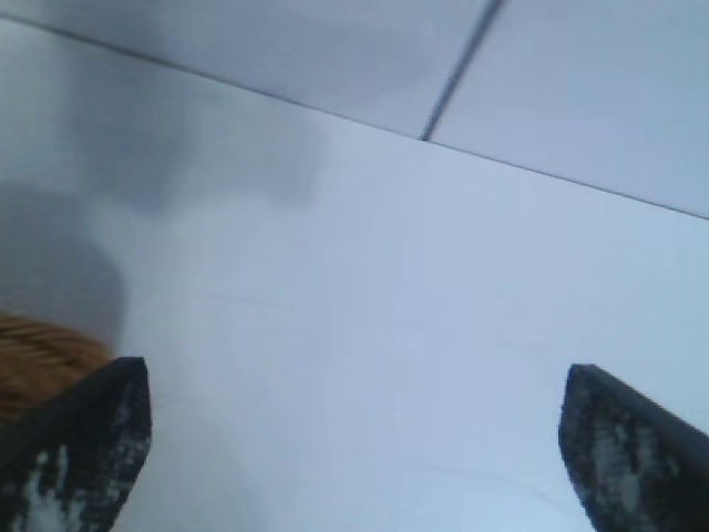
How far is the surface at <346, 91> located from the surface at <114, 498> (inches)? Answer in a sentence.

The 3D distance between the surface at <346, 91> and the surface at <114, 498> comes to 10.0 inches.

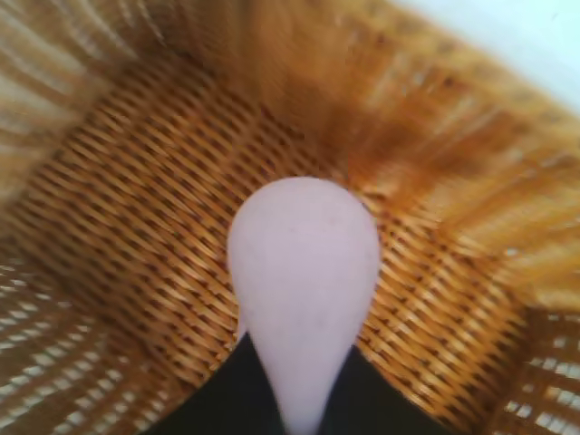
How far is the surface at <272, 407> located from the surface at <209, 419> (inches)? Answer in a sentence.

The 3D distance between the surface at <272, 407> and the surface at <209, 419> comes to 0.4 inches.

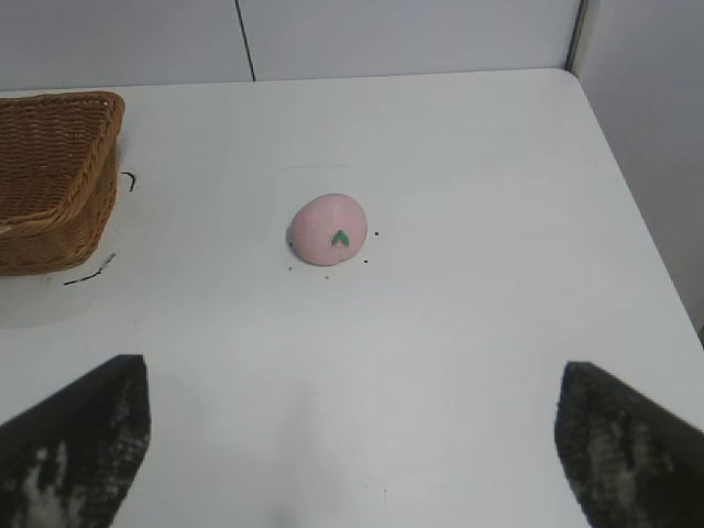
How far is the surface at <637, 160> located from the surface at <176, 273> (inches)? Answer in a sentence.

The 3D distance between the surface at <637, 160> and the surface at <176, 273> comes to 23.3 inches.

